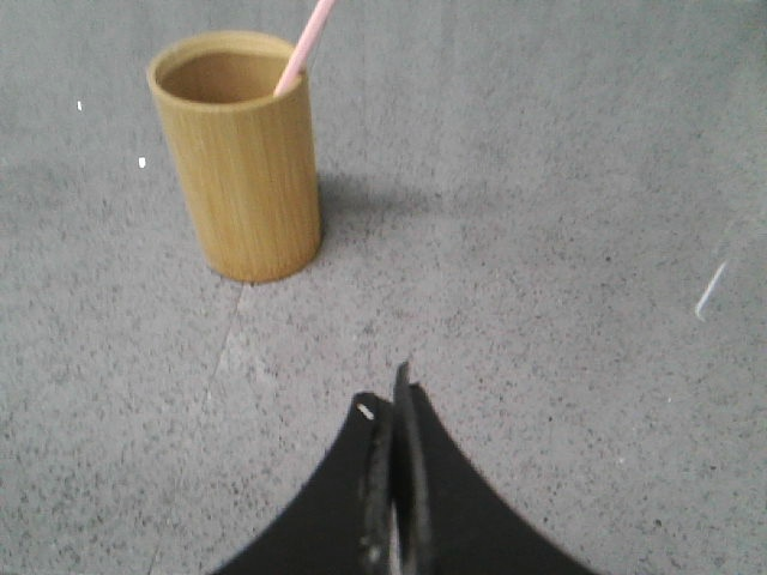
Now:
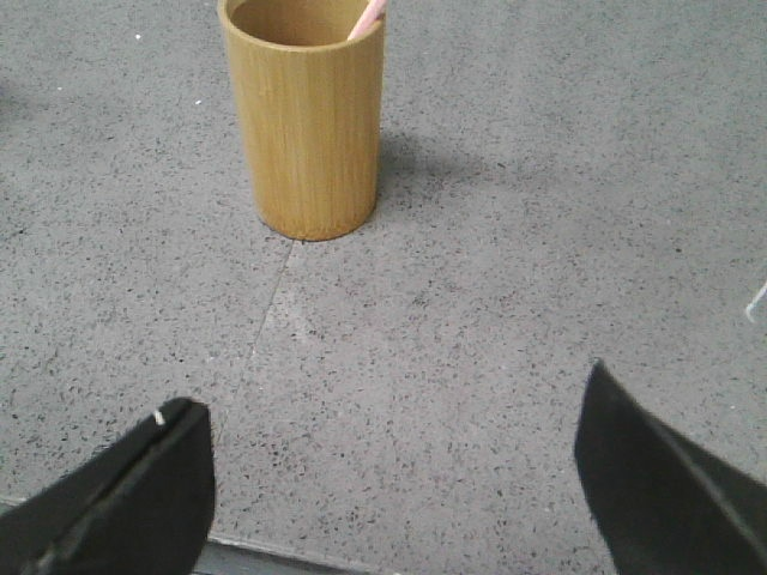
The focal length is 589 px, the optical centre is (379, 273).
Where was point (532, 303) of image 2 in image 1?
[476, 321]
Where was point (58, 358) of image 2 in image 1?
[13, 422]
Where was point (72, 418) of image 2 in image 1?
[30, 479]
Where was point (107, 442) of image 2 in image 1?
[66, 499]
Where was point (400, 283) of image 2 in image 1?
[349, 314]
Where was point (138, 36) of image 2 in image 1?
[79, 105]
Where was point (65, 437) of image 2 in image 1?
[24, 498]
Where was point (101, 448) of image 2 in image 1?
[61, 506]
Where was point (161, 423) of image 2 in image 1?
on the gripper
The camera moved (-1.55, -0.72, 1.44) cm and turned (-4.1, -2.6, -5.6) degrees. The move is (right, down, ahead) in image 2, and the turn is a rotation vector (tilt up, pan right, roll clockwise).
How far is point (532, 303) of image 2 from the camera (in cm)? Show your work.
In image 1: (476, 321)
Lens distortion: small
Corrected for the turn = (476, 321) rotated by (4.1, 2.6, 5.6) degrees = (500, 290)
Parallax in x = 500 - 532 = -32 px
Pixels from centre = 500 - 379 = 121 px
Depth = (focal length * move right - pixels from centre * move ahead) / parallax = (589 * (-1.55) - 121 * 1.44) / (-32) = (-912.95 - 174.24) / (-32) = -1087.19 / (-32) = 34.0 cm
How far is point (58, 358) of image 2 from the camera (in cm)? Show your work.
In image 1: (13, 422)
Lens distortion: small
Corrected for the turn = (13, 422) rotated by (4.1, 2.6, 5.6) degrees = (43, 341)
Parallax in y = 341 - 358 = -17 px
Pixels from centre = 341 - 273 = 68 px
Depth = (focal length * move down - pixels from centre * move ahead) / parallax = (589 * (-0.72) - 68 * 1.44) / (-17) = (-424.08 - 97.92) / (-17) = -522 / (-17) = 30.7 cm
